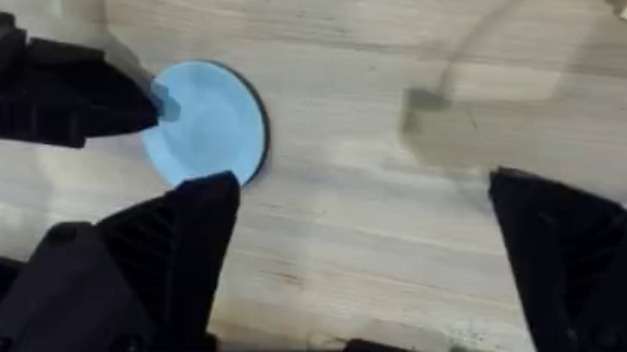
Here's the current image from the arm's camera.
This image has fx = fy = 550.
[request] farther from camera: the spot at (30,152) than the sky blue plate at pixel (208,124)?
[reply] Yes
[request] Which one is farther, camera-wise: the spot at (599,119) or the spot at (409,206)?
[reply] spot at (409,206)
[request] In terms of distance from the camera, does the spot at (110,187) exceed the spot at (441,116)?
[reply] Yes
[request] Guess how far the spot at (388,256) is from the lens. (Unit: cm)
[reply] 44.7
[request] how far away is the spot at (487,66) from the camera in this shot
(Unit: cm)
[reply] 38.3
